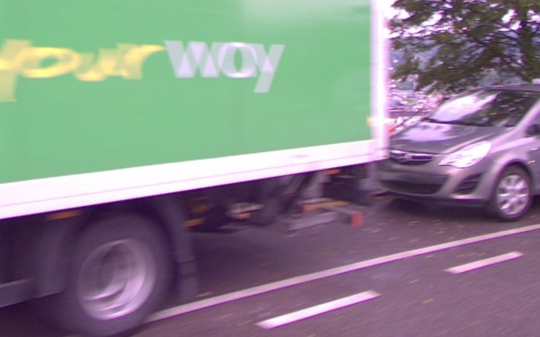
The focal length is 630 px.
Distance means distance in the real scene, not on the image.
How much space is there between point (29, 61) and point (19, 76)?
0.09m

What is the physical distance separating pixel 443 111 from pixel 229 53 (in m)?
5.47

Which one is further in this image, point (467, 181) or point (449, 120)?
point (449, 120)

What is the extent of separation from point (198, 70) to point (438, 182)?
4299 mm

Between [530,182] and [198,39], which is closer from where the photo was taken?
[198,39]

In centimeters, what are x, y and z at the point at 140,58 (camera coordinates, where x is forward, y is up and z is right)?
(342, 59, -73)

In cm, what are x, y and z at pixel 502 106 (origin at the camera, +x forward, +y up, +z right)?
(936, 88, 328)

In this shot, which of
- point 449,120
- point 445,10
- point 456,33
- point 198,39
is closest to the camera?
point 198,39

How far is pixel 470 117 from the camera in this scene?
917cm

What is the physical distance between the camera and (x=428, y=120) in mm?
8127

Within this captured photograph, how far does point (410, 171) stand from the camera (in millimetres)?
7422

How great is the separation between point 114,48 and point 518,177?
5.43 meters

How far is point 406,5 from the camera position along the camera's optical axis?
17.6 meters

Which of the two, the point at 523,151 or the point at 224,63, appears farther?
the point at 523,151

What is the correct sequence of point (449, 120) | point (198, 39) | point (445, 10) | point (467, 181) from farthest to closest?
point (445, 10) > point (449, 120) > point (467, 181) > point (198, 39)

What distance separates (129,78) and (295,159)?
1454mm

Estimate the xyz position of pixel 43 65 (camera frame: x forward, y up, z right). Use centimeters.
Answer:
(299, 49, -113)

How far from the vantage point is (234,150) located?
13.1 ft

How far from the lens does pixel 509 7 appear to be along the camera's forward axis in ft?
49.0

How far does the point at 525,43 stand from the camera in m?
15.9

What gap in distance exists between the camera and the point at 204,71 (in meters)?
3.73

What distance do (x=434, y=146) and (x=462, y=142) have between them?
0.98ft

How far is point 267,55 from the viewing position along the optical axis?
413cm
